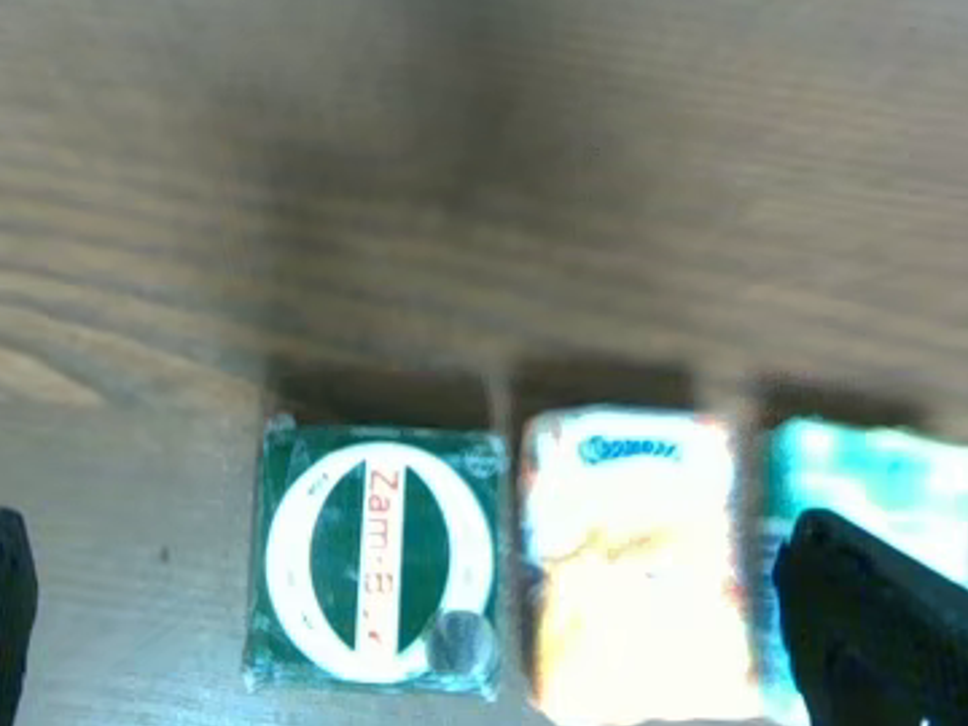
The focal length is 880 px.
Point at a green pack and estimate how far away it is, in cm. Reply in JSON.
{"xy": [377, 506], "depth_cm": 21.7}
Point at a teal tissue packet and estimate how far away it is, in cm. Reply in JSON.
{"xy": [915, 485], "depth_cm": 21.9}
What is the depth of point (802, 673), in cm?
8.7
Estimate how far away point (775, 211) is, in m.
0.269
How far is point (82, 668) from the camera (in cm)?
22.7
